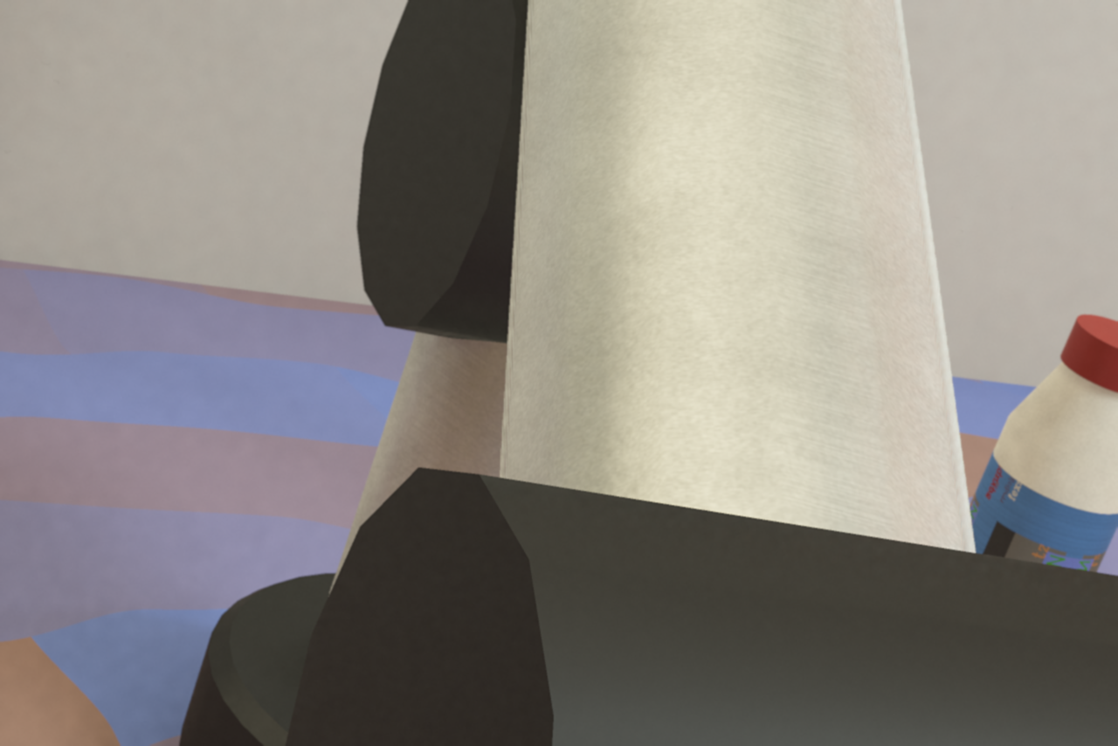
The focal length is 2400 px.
So how far away from us is the point at (507, 148) in this picture?
Answer:
It's about 47.3 cm away.
Estimate the camera's range to the point at (394, 119).
Answer:
Its depth is about 53.4 cm.
From the camera, how far is the point at (1037, 409)?
Answer:
Estimated at 73.0 cm.
Tell me how far into the scene the point at (438, 399) sits, measured from the camera.
Answer:
Depth: 52.7 cm.
